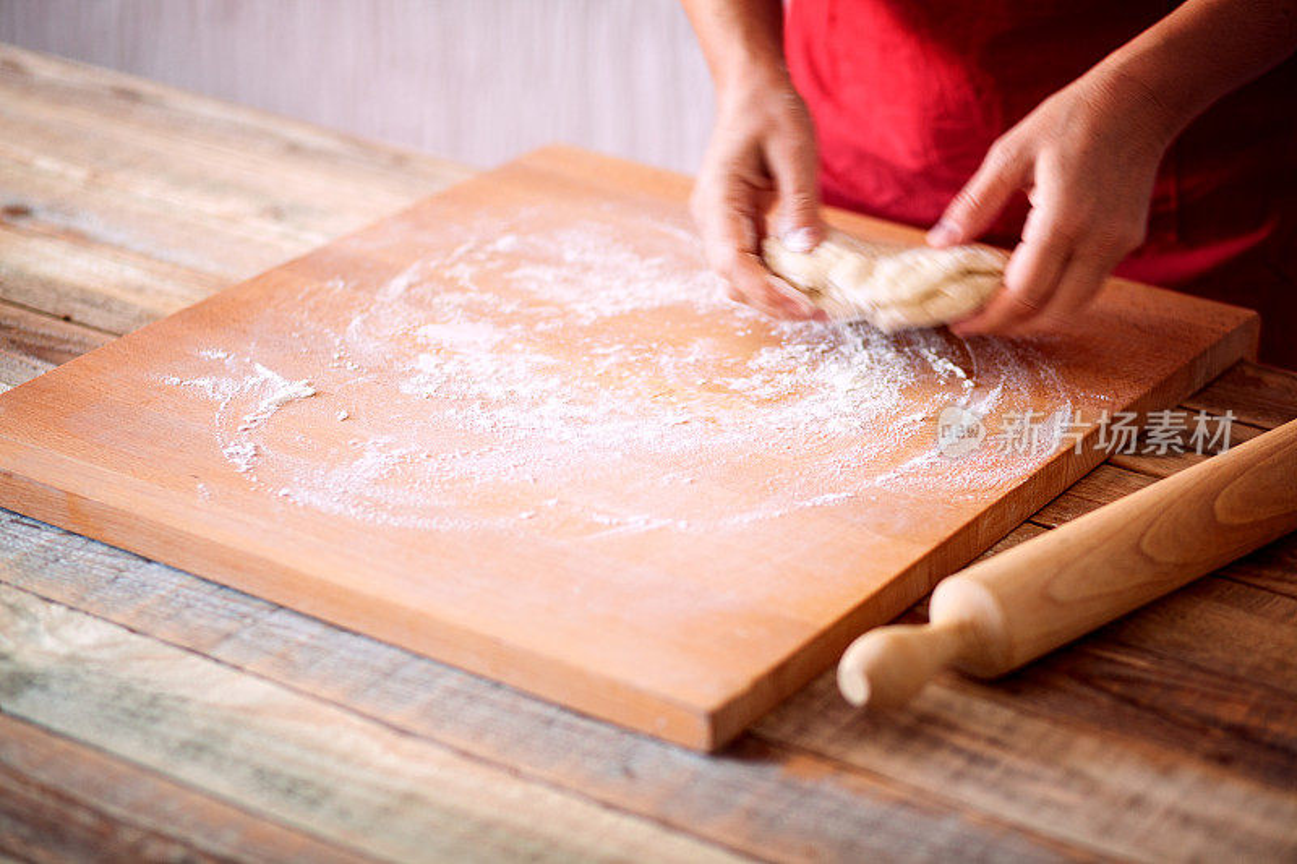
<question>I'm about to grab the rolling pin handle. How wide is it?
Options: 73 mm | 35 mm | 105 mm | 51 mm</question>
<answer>35 mm</answer>
